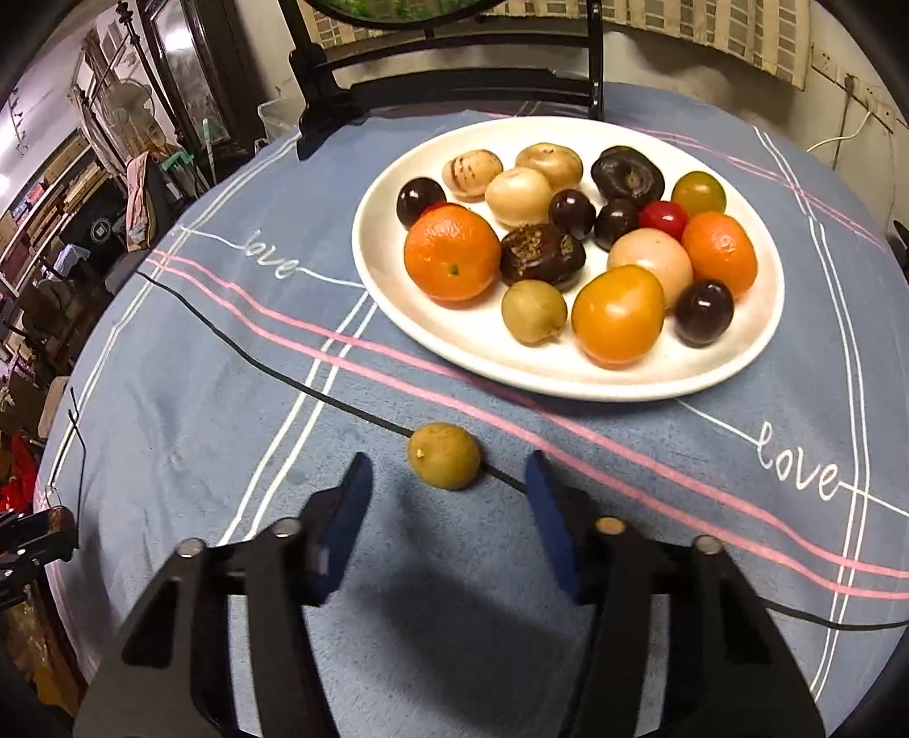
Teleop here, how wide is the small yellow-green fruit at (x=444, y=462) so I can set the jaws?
2.9 cm

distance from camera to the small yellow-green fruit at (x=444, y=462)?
12.1 cm

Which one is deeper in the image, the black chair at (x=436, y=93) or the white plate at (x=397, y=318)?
the black chair

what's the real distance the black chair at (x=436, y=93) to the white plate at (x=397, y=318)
33.8 cm

